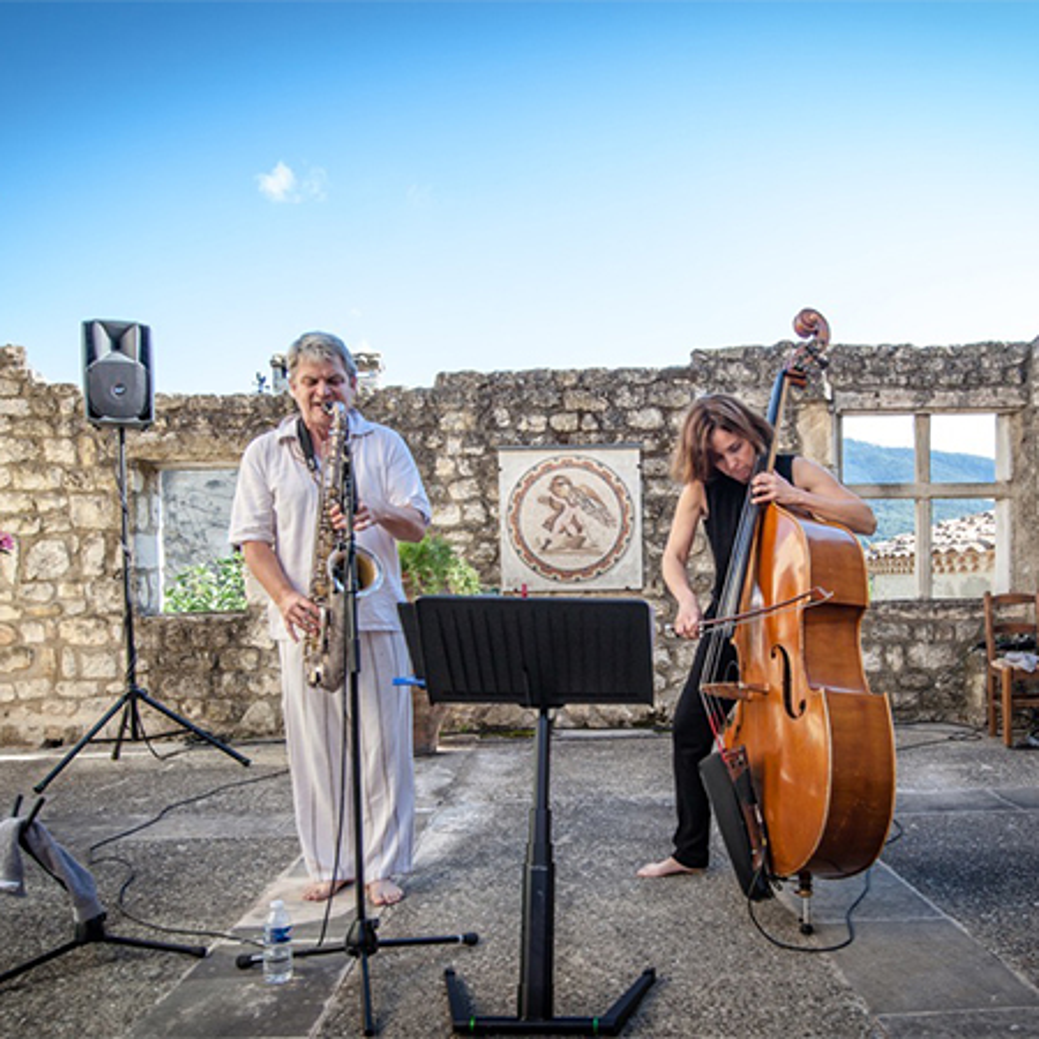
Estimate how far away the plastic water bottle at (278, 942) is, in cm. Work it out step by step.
Endpoints: (278, 899), (277, 984)
Physical size ≈ 21.2 cm
Apparent size = √((278 − 277)² + (984 − 899)²) = 85 px
Focal length ≈ 920 px
Depth = focal length × physical size / apparent size = 920 × 21.2 / 85 = 229.5 cm
